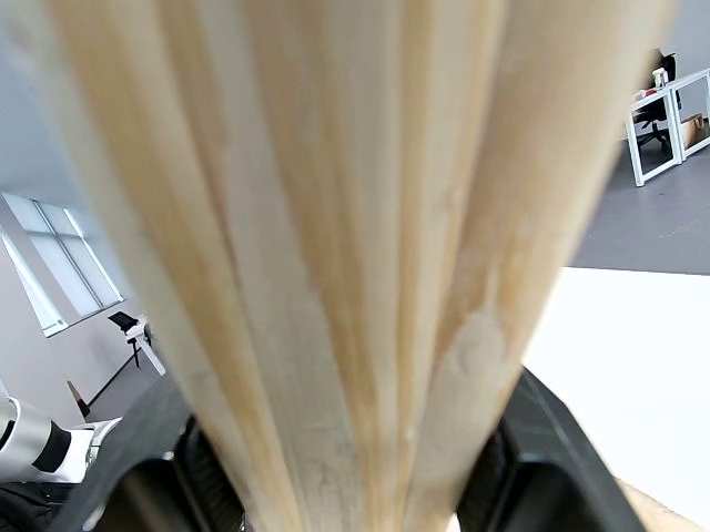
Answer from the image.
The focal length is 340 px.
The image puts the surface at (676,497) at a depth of 22.7 centimeters.
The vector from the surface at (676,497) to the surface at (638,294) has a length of 30.3 centimeters.
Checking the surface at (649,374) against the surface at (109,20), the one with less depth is the surface at (109,20).
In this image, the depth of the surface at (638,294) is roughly 44.7 centimeters.
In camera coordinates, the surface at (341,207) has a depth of 3.8 centimeters.
